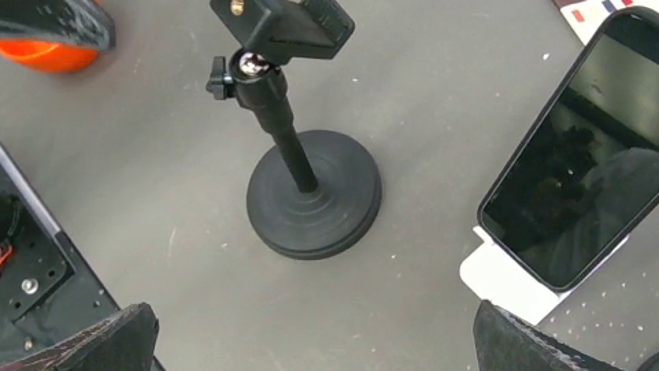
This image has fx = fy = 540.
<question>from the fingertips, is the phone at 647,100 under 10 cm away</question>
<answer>no</answer>
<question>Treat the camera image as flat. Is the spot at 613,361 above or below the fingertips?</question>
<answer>below</answer>
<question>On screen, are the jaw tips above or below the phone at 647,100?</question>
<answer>below</answer>
